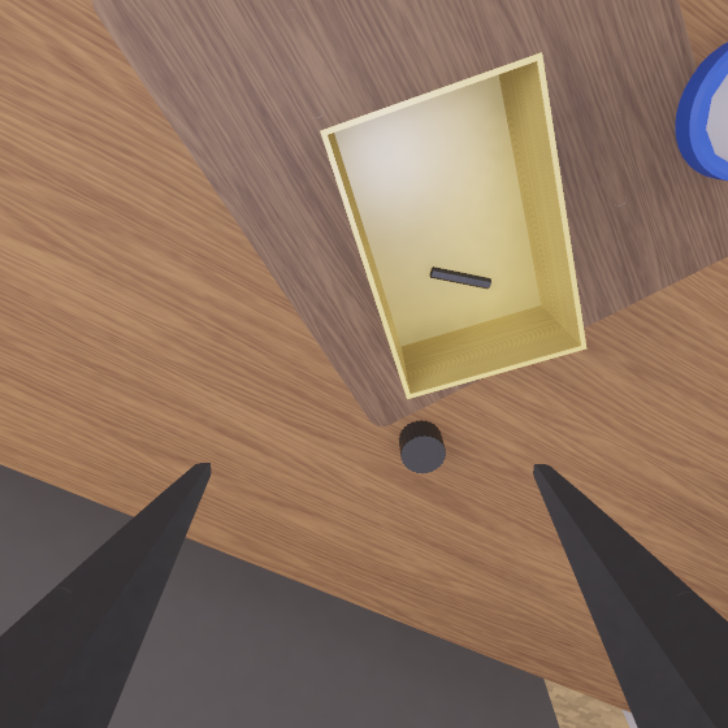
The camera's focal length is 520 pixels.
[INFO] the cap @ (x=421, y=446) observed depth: 17 inches
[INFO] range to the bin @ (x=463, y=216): 15 inches
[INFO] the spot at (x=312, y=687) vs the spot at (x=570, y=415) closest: the spot at (x=570, y=415)
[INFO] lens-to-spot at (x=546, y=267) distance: 14 inches
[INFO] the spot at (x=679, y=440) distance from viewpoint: 18 inches
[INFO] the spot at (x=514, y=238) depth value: 15 inches
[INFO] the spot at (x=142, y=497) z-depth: 19 inches
